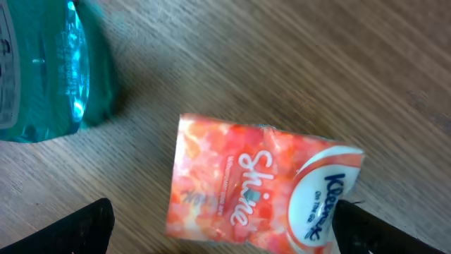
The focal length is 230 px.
Which way should the gripper drift, left or right, to steer clear of the green bottle at <49, 60>?
(A) right (B) left

(A)

Would the claim 'the red packet at <262, 177> sits to the left of the green bottle at <49, 60> from the camera's view' be a mistake?
(A) yes (B) no

(A)

